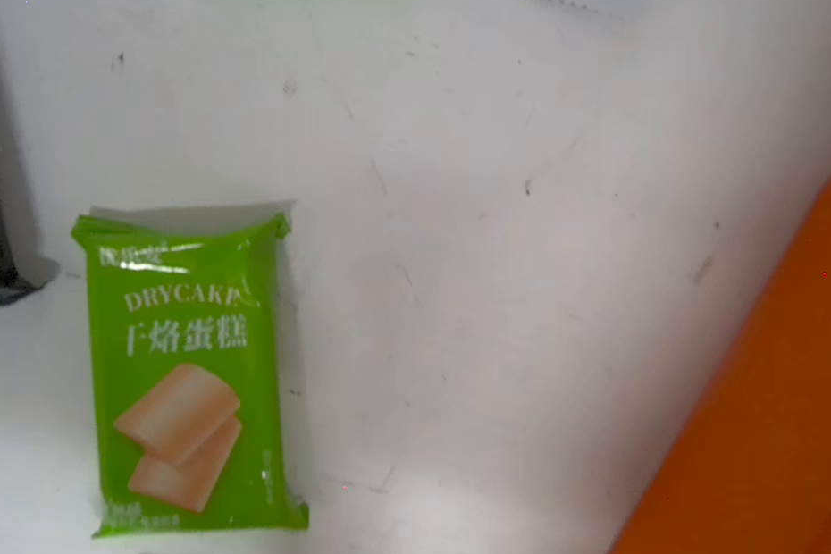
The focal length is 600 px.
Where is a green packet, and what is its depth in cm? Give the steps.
Location: (179, 293)
Edges: (94, 379), (276, 366)
Apparent size = sqrt((276 - 94)^2 + (379 - 366)^2) = 182 px
True size: about 4.3 cm
Depth = focal length * true size / apparent size = 600 * 4.3 / 182 = 14.2 cm
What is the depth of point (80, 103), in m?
0.153
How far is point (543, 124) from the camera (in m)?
0.154
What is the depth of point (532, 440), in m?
0.159
